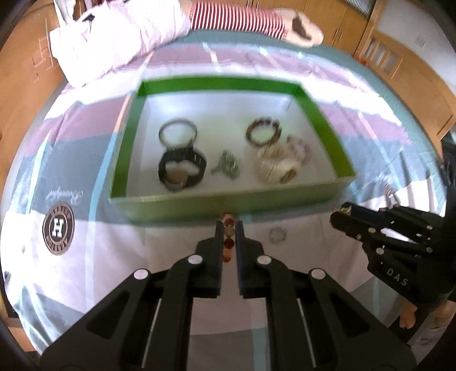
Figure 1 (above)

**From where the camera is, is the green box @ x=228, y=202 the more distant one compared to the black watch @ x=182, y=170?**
no

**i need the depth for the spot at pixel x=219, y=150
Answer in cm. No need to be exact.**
26

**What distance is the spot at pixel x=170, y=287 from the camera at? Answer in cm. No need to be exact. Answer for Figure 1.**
6

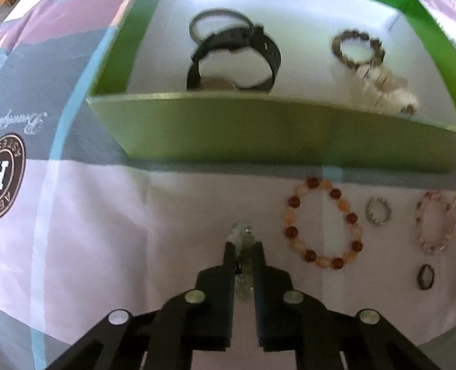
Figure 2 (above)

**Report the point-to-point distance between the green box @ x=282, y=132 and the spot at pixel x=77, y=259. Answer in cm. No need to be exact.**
15

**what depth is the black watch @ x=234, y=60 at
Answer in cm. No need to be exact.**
19

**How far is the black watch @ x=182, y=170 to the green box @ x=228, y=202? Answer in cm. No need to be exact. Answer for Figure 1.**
10

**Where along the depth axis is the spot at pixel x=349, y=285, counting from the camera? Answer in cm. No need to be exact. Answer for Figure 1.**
18

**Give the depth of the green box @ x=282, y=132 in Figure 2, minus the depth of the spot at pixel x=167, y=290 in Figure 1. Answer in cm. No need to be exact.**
6

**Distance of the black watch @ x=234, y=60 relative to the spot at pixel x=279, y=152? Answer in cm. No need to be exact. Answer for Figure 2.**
10

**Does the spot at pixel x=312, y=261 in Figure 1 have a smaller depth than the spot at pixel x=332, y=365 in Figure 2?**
no

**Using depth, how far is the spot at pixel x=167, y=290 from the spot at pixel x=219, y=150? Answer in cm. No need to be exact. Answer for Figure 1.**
22

